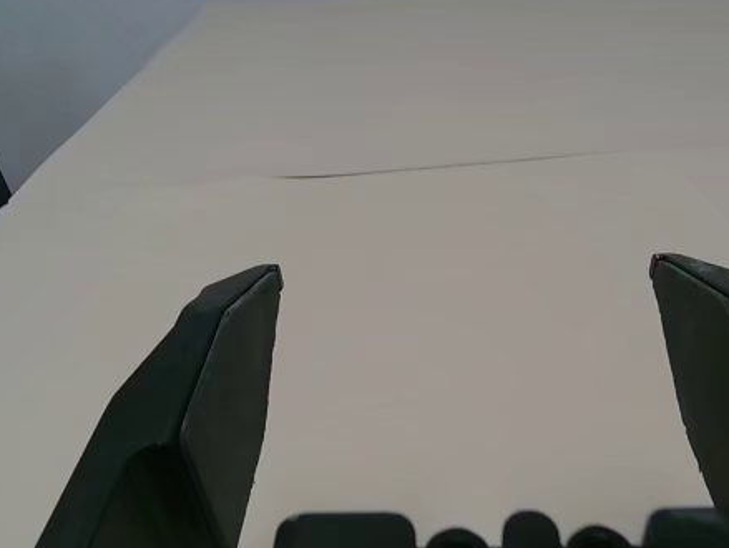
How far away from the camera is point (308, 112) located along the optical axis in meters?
0.53

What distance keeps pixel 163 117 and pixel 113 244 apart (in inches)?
8.41

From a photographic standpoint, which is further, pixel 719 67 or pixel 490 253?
pixel 719 67

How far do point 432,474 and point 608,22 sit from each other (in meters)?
0.59

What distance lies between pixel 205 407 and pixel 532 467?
156 millimetres

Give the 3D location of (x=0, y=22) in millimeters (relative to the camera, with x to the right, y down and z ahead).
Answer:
(-638, -445, 1189)

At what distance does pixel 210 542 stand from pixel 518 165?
1.159 ft

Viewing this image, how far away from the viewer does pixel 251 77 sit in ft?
2.07

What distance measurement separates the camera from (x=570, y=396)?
24.2 centimetres

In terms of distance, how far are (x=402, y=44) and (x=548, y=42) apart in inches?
5.85

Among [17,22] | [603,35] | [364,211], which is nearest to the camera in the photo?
[364,211]

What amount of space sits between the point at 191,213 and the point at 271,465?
8.50 inches

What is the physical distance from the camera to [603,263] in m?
0.31

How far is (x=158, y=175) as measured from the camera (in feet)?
1.52

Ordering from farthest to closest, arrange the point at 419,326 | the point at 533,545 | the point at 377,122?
1. the point at 377,122
2. the point at 419,326
3. the point at 533,545

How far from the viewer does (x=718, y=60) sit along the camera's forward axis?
0.52 m

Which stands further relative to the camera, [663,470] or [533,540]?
[663,470]

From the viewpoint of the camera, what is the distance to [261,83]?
0.61 metres

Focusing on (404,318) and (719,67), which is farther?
(719,67)

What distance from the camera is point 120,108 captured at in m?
0.60

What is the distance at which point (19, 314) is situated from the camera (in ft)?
1.10

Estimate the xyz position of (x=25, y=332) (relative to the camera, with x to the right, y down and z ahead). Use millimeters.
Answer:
(-159, 27, 322)

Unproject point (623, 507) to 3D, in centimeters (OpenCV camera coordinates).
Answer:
(8.1, 7.3, 20.0)
